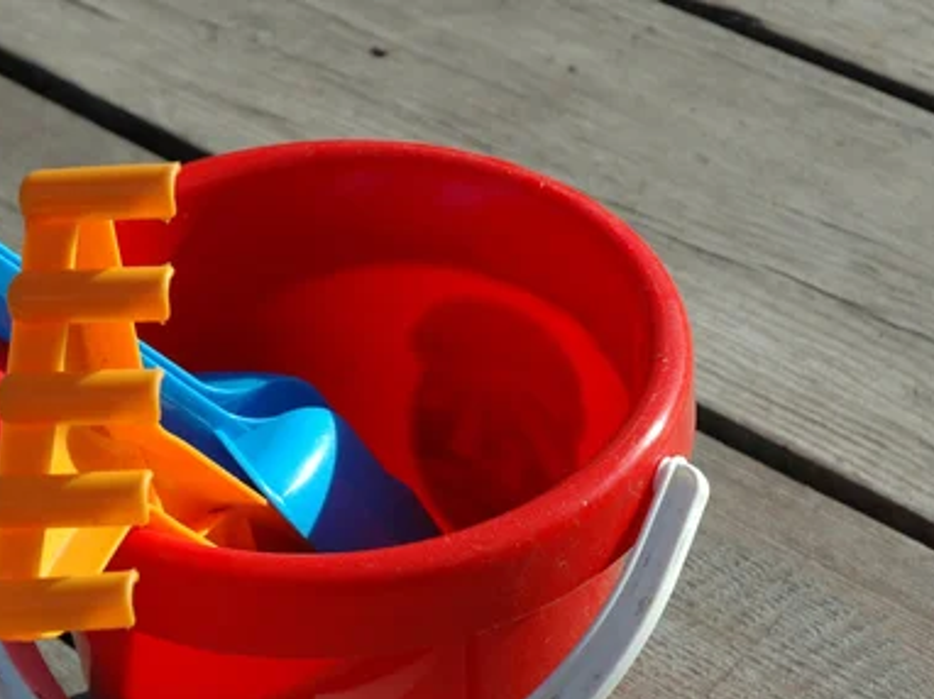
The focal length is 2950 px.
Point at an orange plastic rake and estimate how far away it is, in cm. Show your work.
Pixel: (86, 419)
Endpoints: (81, 629), (96, 169)
Size in the image = sqrt((96 - 81)^2 + (629 - 169)^2) = 460 px
Actual size: about 10.4 cm
Distance = focal length * actual size / size in the image = 2950 * 10.4 / 460 = 66.7 cm
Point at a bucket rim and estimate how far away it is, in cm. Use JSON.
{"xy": [482, 534], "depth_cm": 67.3}
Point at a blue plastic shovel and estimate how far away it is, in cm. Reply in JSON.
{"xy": [191, 406], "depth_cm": 75.7}
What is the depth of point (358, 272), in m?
0.815
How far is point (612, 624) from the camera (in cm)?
70.6
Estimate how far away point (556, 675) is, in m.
0.710
